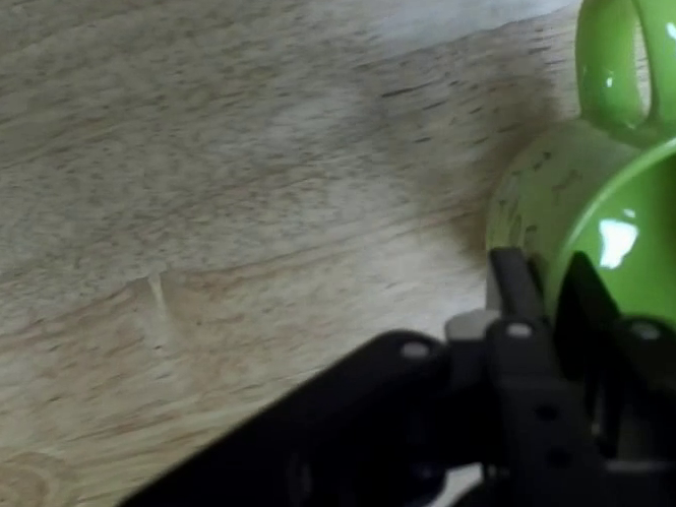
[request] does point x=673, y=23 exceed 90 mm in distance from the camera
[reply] Yep.
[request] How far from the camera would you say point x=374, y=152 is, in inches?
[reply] Close to 11 in.
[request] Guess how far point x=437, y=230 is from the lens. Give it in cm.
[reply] I'd say 27 cm.
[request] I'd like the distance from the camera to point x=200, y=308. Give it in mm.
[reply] Depth: 282 mm.
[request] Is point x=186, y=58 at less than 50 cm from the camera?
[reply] Yep.
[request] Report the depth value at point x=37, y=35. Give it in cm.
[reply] I'd say 26 cm.
